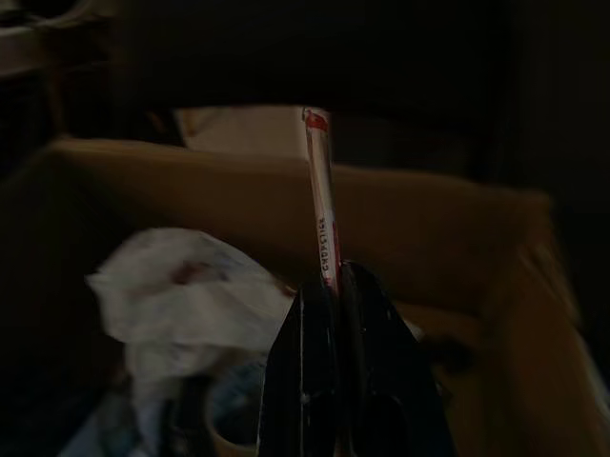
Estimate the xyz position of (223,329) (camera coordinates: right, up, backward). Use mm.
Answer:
(-63, -83, -300)

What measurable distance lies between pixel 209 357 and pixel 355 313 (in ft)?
0.836

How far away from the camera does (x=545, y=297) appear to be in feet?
0.851

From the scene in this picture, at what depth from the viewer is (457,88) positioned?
1.223 ft

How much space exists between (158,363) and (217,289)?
73 mm

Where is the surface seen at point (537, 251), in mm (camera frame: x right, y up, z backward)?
(164, -21, -276)

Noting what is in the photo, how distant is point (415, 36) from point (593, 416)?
330 mm

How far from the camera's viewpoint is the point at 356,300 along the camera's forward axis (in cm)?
8.0

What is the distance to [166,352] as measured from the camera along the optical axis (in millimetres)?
306

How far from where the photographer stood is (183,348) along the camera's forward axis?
0.300 m

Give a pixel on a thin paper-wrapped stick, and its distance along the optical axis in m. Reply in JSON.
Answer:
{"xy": [322, 201], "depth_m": 0.097}

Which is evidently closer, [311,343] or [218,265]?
[311,343]

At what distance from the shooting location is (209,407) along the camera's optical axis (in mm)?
271

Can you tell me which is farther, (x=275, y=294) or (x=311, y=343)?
(x=275, y=294)

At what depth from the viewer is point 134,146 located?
14.26 inches

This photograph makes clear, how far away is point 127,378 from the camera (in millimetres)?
389

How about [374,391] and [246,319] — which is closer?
[374,391]

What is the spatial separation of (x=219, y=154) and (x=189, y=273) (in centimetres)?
11.0
